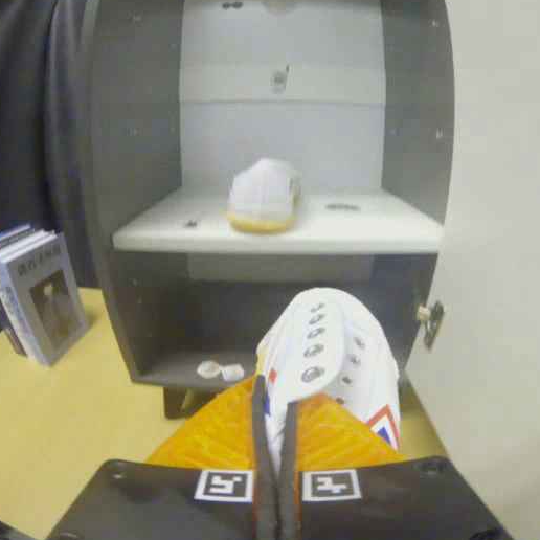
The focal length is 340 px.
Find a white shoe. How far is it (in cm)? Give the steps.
Position in the image: (266, 184)
Edges: (231, 191), (299, 200)
Apparent size = sqrt((299 - 231)**2 + (200 - 191)**2) = 69 px
Physical size ~ 6.5 cm
Distance = focal length * physical size / apparent size = 340 * 6.5 / 69 = 32.0 cm
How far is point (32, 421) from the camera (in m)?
0.372
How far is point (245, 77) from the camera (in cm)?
49.2
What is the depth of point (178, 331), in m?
0.461
